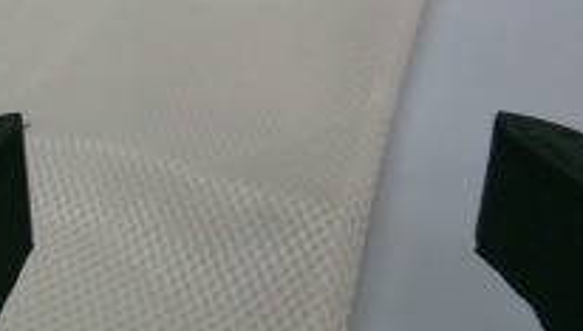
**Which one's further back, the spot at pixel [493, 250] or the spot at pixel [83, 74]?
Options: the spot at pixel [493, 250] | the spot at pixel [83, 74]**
the spot at pixel [83, 74]

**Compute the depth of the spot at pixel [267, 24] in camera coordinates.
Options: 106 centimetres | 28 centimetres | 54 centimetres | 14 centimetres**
28 centimetres

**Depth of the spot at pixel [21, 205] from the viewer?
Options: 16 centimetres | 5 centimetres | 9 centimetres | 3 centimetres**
9 centimetres

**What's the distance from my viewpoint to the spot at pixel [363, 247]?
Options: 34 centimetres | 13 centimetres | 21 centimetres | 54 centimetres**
21 centimetres

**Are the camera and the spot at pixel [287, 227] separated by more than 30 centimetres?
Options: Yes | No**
No

